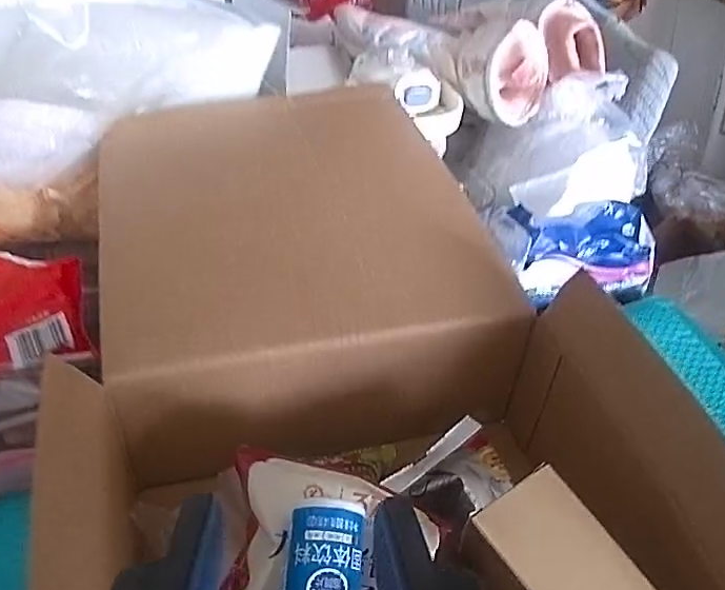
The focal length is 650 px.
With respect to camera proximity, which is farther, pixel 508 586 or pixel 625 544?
pixel 625 544

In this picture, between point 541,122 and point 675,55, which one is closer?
point 541,122

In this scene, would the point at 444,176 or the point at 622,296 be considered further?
the point at 622,296

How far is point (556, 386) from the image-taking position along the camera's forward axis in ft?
1.11

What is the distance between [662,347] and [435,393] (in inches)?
8.62

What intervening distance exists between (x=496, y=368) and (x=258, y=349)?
0.14 meters

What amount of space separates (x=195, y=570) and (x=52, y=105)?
0.40m

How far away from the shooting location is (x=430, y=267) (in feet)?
1.18

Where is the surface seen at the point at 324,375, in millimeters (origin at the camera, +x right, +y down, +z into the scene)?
(-19, 41, 324)

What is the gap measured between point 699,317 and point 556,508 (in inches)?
56.75

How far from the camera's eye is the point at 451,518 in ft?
0.97

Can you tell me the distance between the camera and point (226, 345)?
0.31 meters

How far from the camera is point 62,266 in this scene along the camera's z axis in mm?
382

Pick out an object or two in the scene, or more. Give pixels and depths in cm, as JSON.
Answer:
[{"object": "open cardboard box", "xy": [295, 223], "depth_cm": 37.5}, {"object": "white snack bag", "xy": [295, 492], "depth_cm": 25.2}]

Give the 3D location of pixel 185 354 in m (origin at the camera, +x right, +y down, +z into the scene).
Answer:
(-0.084, 0.028, 0.300)

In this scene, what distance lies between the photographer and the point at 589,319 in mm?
316

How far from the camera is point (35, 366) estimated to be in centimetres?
34.2

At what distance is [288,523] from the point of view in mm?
246
